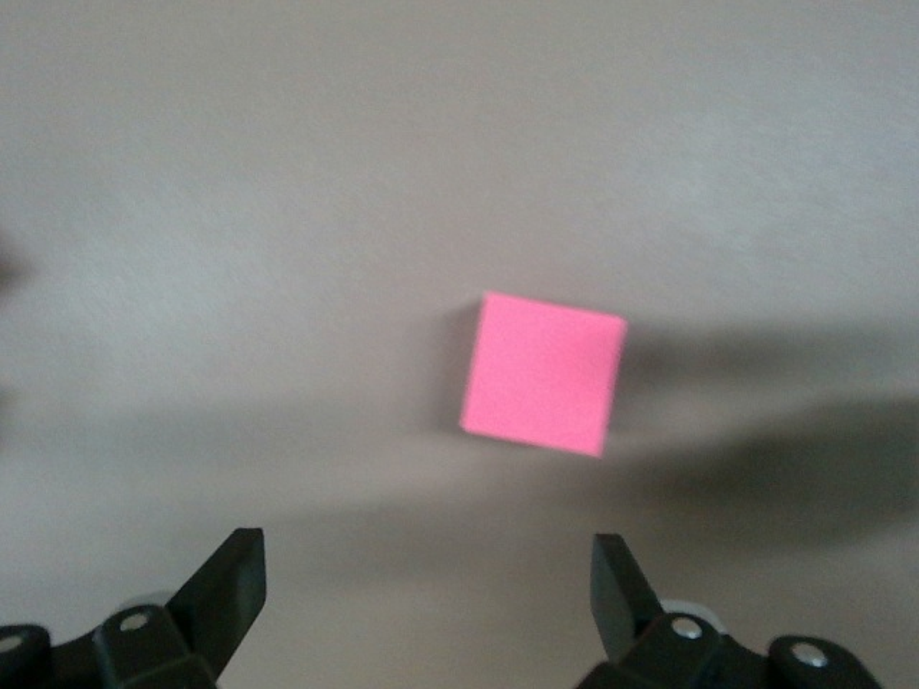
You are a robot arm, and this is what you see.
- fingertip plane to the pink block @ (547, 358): 7 cm.
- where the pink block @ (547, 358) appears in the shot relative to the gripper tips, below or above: Above.
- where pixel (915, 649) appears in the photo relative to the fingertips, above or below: Below.
